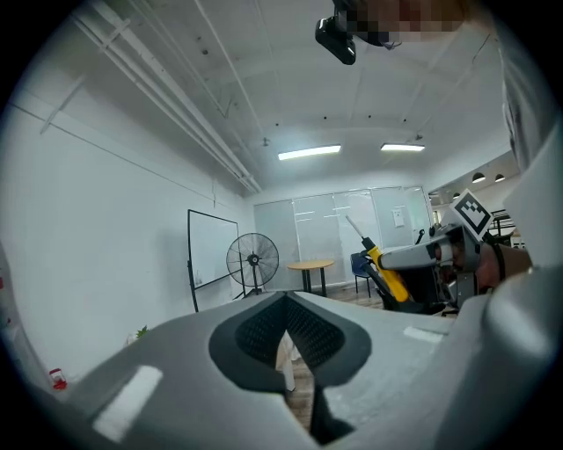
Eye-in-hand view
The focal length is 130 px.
the screwdriver at pixel (386, 274) depth:
0.15 meters
point (294, 243) depth value:
3.20 meters
point (338, 299) z-depth:
2.20 meters
more distant: point (212, 116) or point (295, 284):
Point (295, 284)
point (201, 235) compared to point (365, 132), nearer:
Point (201, 235)
point (330, 213) camera distance:
3.13 meters
